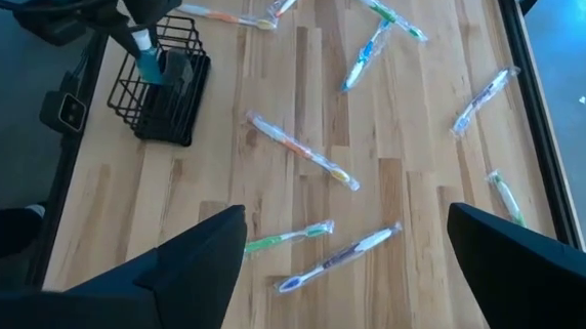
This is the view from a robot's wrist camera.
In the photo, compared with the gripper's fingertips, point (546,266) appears lower.
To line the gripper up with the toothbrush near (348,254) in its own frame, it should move 2.6cm right and 23.4cm down.
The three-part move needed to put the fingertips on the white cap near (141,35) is 22.5cm left, 5.5cm up and 31.8cm forward.
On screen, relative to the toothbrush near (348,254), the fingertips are higher.
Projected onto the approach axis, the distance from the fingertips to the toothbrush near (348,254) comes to 29.2cm.
